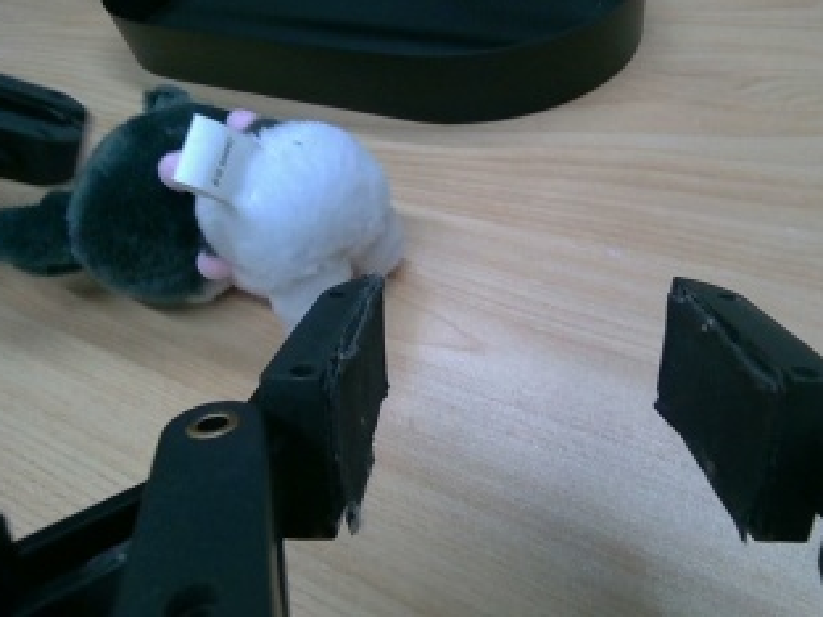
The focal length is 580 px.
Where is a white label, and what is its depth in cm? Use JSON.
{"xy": [220, 148], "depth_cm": 14.1}
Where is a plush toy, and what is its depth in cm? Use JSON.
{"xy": [167, 243], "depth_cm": 16.1}
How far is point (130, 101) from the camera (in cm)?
28.3
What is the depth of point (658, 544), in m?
0.123
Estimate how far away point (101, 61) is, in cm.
31.8
